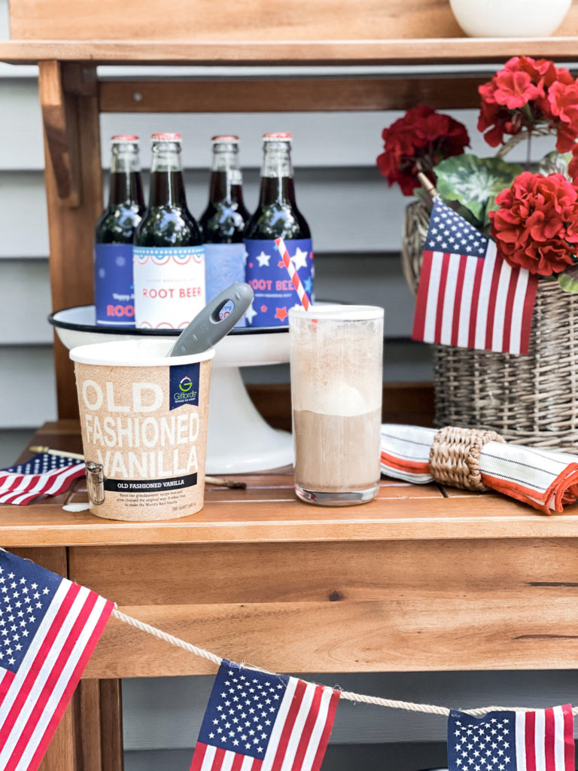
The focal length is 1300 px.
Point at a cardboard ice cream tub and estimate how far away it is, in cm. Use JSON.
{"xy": [142, 428], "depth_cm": 104.7}
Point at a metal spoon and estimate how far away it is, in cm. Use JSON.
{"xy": [213, 321], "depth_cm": 107.7}
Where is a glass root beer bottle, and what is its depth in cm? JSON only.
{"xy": [167, 248], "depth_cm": 116.9}
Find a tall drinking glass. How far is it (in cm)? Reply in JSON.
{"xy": [337, 403], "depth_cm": 107.4}
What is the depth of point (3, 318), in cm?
154.1
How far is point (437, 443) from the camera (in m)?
1.15
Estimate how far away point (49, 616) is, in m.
1.03
